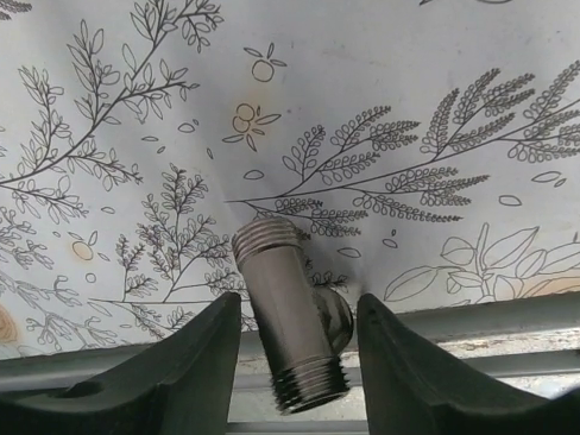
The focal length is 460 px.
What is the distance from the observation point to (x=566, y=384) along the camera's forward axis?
0.452 ft

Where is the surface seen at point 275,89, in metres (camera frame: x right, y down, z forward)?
(-0.004, -0.033, 0.122)

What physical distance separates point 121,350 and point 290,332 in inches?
4.73

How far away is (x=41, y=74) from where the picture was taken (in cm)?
14.5

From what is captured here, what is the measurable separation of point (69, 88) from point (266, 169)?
66 mm

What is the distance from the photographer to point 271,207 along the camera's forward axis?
5.58 inches

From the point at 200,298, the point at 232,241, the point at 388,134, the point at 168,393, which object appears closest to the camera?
the point at 168,393

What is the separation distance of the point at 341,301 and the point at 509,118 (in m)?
0.07

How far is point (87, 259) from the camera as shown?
18.3 cm

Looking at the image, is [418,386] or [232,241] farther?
[232,241]

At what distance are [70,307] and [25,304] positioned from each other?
0.093 feet

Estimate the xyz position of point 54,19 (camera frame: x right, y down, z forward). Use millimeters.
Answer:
(-66, -55, 134)

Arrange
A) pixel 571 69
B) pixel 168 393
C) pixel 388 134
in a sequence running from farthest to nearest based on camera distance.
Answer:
1. pixel 388 134
2. pixel 571 69
3. pixel 168 393

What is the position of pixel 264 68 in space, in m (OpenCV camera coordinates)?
(-0.006, -0.038, 0.120)

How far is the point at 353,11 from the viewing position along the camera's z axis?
4.20 inches

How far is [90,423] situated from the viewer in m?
0.05

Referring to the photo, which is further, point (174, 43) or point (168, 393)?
point (174, 43)

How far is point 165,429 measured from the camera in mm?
73

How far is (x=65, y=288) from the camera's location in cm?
19.8

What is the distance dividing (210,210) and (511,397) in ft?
0.35

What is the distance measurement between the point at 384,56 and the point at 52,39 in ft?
0.31

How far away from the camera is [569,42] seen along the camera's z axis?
0.10 metres

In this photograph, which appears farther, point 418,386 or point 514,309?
point 514,309
